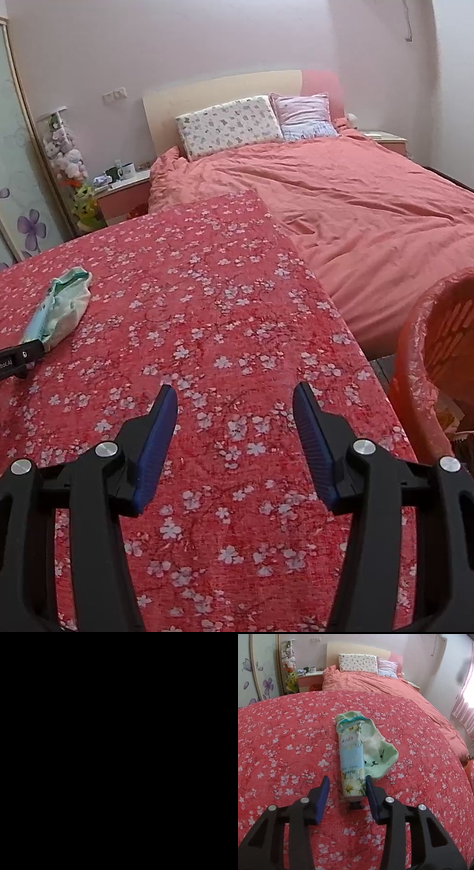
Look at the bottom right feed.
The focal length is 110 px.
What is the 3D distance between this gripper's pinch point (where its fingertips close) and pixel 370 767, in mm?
33

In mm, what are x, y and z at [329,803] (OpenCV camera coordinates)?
(-28, 56, 110)

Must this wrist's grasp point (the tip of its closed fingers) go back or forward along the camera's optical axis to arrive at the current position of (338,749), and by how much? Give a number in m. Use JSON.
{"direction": "forward", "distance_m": 0.028}

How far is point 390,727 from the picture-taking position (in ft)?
0.690

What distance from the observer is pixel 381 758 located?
0.466 feet

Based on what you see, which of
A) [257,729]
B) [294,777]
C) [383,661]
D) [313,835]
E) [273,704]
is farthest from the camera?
[383,661]

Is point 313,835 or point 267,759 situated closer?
point 313,835

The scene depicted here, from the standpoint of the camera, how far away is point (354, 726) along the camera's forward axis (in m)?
0.150

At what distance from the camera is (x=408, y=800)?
0.125 metres

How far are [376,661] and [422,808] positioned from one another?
2172mm

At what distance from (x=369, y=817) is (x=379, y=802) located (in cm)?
4.6

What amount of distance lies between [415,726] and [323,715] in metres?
0.210

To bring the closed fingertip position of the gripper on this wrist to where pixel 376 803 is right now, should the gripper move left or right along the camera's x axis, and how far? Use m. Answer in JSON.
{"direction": "right", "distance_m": 0.025}

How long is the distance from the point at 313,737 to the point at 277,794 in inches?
4.00

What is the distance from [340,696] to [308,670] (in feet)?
5.829

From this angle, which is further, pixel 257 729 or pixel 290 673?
pixel 290 673

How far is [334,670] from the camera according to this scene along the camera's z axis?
1.276 metres

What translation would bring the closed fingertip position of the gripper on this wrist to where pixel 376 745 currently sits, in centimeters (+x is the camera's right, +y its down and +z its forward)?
(3.8, -4.5, 2.2)

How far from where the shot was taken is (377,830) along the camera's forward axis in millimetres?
99

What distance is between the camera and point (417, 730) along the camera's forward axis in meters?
0.227

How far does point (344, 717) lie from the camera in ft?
0.590

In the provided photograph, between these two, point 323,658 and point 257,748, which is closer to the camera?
point 257,748

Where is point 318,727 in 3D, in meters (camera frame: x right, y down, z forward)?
(-0.064, -0.042, 0.181)

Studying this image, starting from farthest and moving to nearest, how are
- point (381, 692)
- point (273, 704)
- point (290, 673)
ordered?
point (290, 673), point (381, 692), point (273, 704)

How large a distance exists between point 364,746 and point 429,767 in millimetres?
125

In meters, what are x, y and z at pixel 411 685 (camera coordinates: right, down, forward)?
(1.153, -1.341, 1.766)

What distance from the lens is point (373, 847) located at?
0.086 metres
